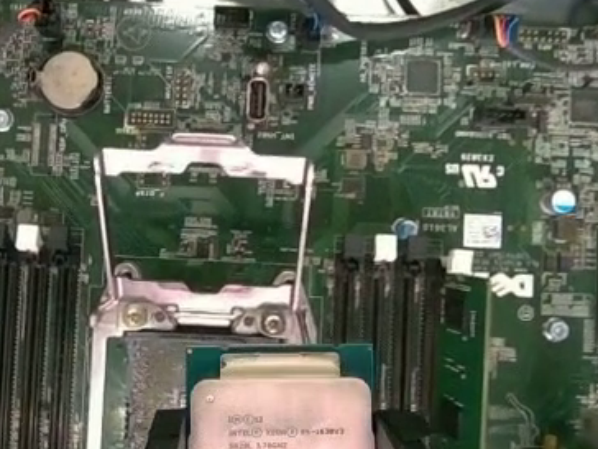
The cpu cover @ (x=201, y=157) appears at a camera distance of 22.3 centimeters.
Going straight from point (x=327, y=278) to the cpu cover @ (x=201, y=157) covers 6.0 centimeters.
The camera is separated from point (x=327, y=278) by 22.8 centimeters.
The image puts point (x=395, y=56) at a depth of 23.1 centimeters.
